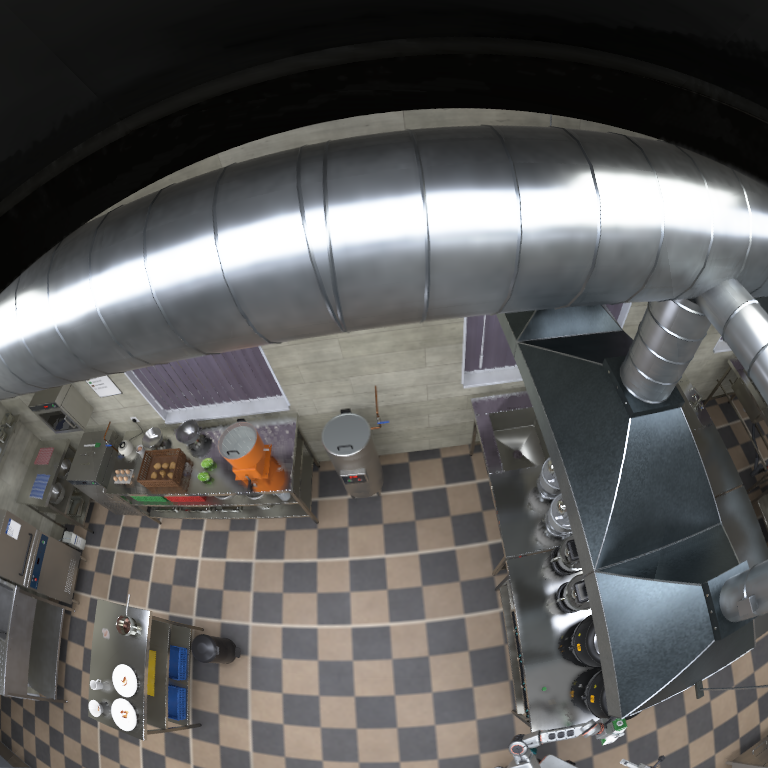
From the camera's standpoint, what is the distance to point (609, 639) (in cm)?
76.8

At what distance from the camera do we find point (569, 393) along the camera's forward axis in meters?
1.230

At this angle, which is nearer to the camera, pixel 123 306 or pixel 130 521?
pixel 123 306

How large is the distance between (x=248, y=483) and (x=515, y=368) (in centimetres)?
226.4

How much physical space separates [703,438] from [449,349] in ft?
7.595

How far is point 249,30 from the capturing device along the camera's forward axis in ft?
1.216

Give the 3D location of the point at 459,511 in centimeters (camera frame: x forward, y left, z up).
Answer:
(315.6, -67.1, -113.4)

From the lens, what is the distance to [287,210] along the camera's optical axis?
527mm

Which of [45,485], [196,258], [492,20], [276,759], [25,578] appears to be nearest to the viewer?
[196,258]

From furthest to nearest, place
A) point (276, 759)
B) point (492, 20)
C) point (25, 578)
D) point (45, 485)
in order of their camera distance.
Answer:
1. point (45, 485)
2. point (25, 578)
3. point (276, 759)
4. point (492, 20)

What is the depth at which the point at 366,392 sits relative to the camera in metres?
2.885

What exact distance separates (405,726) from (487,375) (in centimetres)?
288.9

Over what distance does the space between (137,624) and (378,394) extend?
262.1 centimetres

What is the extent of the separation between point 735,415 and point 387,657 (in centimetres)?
473.6

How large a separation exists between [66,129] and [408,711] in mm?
3622

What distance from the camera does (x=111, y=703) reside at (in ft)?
4.827

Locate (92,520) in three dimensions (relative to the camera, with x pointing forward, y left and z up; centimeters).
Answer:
(339.7, 356.6, -167.0)

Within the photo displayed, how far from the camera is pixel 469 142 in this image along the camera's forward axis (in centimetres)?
52.0

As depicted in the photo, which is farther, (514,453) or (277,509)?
(277,509)

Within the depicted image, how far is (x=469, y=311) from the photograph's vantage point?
2.224ft

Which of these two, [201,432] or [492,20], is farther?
[201,432]

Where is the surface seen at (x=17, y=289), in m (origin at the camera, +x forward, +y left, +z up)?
(0.566, 0.873, 0.225)

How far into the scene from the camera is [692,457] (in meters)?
0.937
